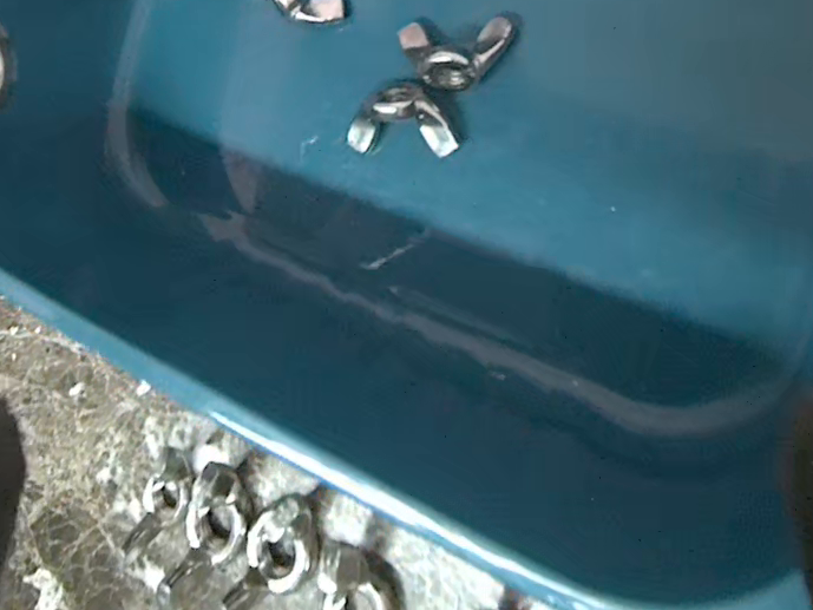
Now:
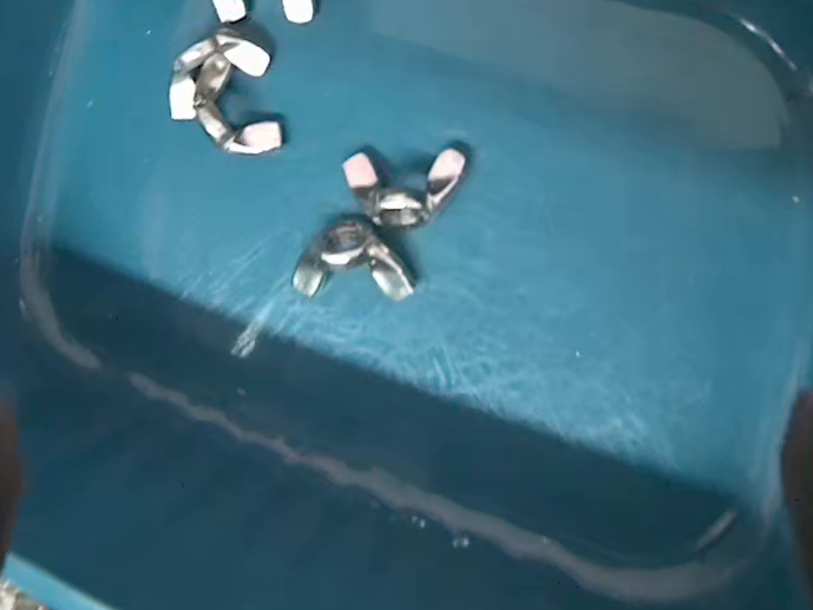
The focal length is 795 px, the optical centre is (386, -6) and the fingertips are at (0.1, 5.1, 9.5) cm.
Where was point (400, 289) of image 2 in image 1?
[446, 144]
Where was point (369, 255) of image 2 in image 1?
[417, 108]
